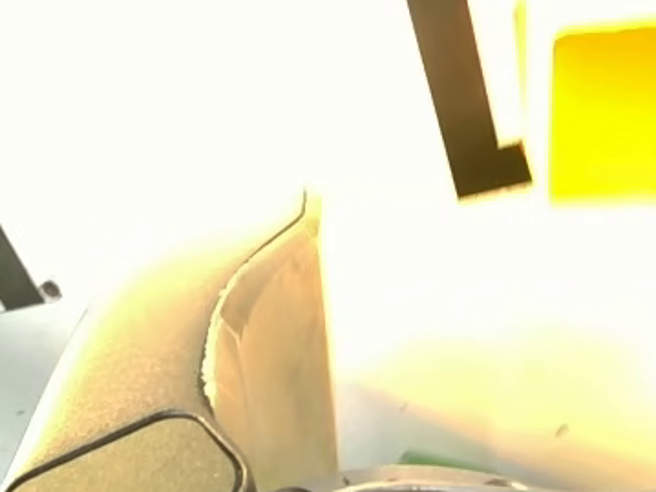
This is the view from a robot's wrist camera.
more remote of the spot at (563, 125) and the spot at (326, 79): spot at (326, 79)
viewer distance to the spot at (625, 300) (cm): 25.3
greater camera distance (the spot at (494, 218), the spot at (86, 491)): spot at (494, 218)
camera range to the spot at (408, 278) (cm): 26.0
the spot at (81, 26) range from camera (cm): 23.2
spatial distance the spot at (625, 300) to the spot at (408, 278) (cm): 7.7
